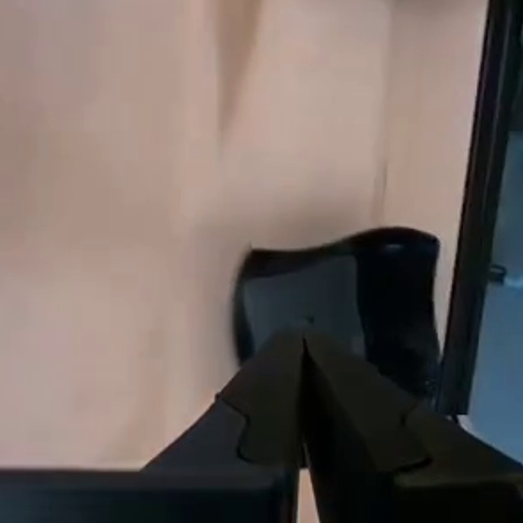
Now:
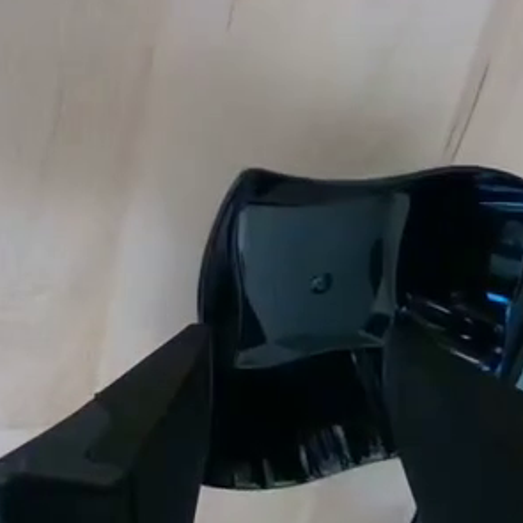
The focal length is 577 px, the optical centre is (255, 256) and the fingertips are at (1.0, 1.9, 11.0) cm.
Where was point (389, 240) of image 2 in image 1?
[348, 294]
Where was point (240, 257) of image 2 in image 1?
[249, 322]
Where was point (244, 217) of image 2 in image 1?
[247, 290]
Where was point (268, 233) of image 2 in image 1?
[267, 298]
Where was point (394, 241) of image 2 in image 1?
[352, 295]
